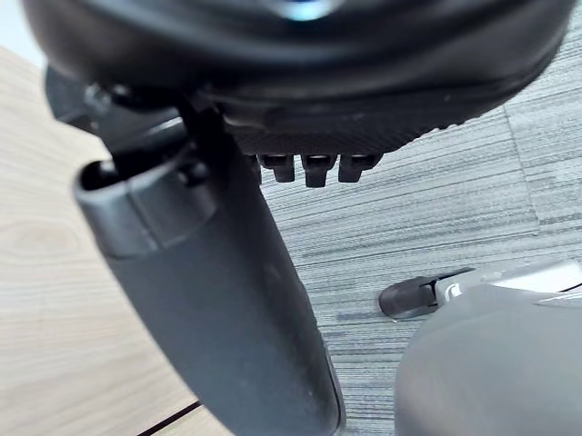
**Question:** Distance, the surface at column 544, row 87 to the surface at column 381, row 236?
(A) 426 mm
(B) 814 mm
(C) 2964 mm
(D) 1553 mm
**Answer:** (A)

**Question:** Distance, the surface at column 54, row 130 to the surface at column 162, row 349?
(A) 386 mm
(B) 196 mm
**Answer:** (A)

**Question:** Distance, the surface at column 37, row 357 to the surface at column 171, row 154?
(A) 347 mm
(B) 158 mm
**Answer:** (A)

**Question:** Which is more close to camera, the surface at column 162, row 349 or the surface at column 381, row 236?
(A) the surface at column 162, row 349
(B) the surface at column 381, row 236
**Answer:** (A)

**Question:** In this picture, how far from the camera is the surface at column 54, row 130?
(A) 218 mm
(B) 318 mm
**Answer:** (B)

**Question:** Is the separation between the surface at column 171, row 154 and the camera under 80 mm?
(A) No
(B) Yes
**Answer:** (B)

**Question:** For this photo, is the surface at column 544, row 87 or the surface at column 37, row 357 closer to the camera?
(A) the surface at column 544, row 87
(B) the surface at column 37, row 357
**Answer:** (B)

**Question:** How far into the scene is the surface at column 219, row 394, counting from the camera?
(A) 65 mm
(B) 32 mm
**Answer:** (A)

